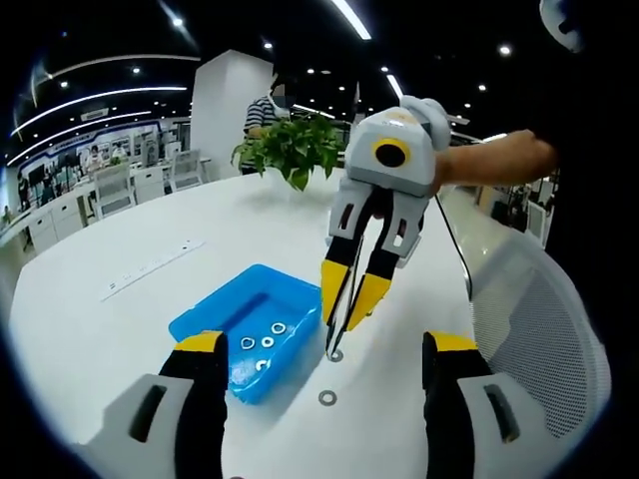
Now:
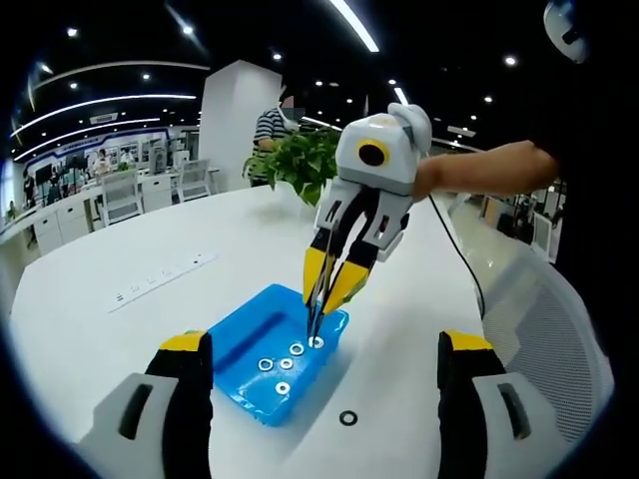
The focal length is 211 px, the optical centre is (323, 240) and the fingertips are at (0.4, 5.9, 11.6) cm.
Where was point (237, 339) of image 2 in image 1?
[220, 319]
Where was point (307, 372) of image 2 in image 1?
[287, 351]
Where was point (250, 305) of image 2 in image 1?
[232, 285]
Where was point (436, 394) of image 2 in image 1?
[422, 393]
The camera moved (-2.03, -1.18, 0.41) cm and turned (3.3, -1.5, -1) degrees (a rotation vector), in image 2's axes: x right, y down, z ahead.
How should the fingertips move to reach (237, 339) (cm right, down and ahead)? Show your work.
In image 1: (220, 319)
Lens distortion: too large to triangulate
Depth ≈ 23.5 cm
Right of the camera ≈ -11.2 cm
Down from the camera ≈ 12.8 cm
From the fingertips = (right, down, depth) − fingertips = (-11.2, 12.8, 23.5) − (0.4, 5.9, 11.6) = (-11.6, 6.9, 11.9) cm
Between the fingers? no
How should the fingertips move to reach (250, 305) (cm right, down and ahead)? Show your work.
In image 1: (232, 285)
Lens distortion: too large to triangulate
Depth ≈ 25.4 cm
Right of the camera ≈ -9.6 cm
Down from the camera ≈ 8.5 cm
From the fingertips = (right, down, depth) − fingertips = (-9.6, 8.5, 25.4) − (0.4, 5.9, 11.6) = (-10.0, 2.6, 13.8) cm
Between the fingers? no
